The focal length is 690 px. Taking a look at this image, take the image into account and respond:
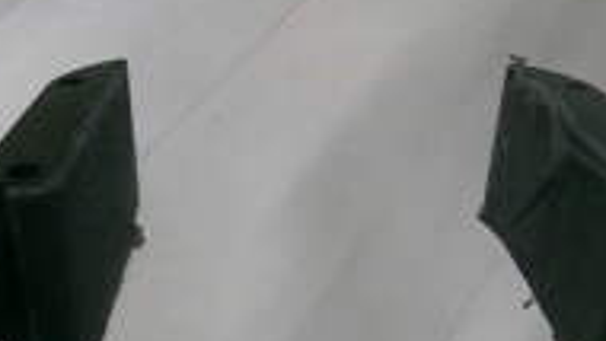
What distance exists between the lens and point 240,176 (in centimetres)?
18.5

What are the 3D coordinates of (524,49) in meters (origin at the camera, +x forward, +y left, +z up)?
(0.208, -0.065, 0.036)

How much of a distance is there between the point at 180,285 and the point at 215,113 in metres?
0.054

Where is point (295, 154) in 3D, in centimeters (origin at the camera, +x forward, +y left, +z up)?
(18.9, 0.2, 0.4)

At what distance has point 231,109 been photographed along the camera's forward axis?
198 millimetres

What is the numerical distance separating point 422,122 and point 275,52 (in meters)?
0.050

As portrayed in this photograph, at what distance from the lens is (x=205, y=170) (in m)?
0.186

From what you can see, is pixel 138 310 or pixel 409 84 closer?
pixel 138 310

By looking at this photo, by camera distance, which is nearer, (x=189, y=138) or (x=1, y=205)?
(x=1, y=205)

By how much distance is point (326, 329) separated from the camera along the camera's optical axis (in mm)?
160

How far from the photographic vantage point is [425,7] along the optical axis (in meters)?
0.219

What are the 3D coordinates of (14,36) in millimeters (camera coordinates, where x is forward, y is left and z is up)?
(218, 93, 43)

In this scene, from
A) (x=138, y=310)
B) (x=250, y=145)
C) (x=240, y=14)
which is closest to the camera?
(x=138, y=310)

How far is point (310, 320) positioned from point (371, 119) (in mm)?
62

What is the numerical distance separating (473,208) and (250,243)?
0.188ft

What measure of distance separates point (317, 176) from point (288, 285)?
32 millimetres

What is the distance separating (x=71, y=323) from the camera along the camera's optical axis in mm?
81

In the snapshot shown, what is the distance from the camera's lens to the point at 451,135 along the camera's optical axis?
19.1 centimetres

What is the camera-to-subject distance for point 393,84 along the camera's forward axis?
202 mm

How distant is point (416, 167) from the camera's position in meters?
0.186

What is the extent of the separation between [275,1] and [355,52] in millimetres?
34

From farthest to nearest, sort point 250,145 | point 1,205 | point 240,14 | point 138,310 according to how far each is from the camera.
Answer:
point 240,14, point 250,145, point 138,310, point 1,205

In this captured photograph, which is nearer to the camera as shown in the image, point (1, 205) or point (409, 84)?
point (1, 205)
